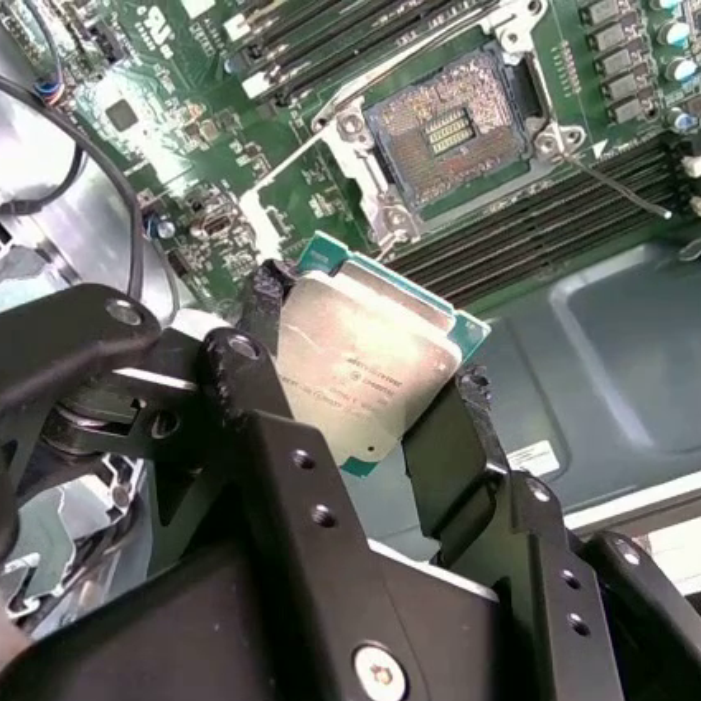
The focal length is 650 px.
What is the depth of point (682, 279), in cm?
28.5
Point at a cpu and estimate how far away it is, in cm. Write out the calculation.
Position in the image: (365, 366)
Edges: (283, 291), (427, 405)
Size in the image = sqrt((427 - 283)^2 + (405 - 291)^2) = 184 px
True size: about 4.2 cm
Depth = focal length * true size / size in the image = 650 * 4.2 / 184 = 14.8 cm
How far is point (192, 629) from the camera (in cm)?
6.6
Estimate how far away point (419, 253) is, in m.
0.31
